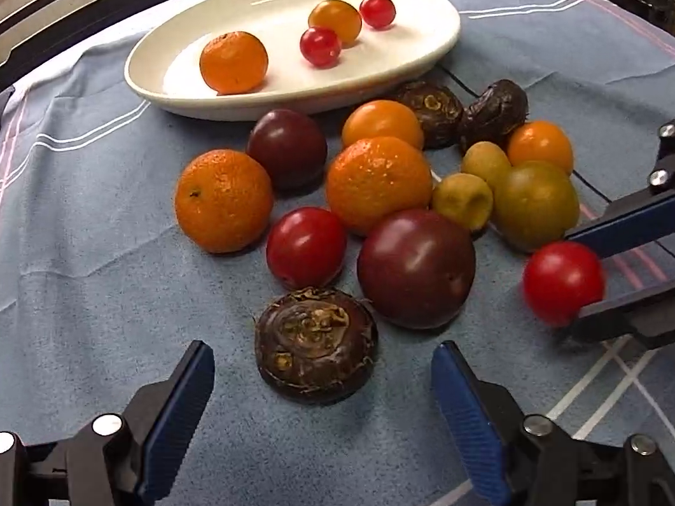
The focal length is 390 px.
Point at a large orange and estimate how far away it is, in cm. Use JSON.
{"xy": [223, 191], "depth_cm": 15.1}
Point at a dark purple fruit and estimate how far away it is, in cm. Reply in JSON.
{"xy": [315, 343], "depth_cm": 12.2}
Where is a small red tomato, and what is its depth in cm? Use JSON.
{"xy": [308, 240], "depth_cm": 14.0}
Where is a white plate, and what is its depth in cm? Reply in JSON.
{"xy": [163, 70], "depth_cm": 26.8}
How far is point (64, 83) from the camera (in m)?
0.325
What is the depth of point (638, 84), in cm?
23.1
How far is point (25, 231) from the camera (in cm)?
18.5
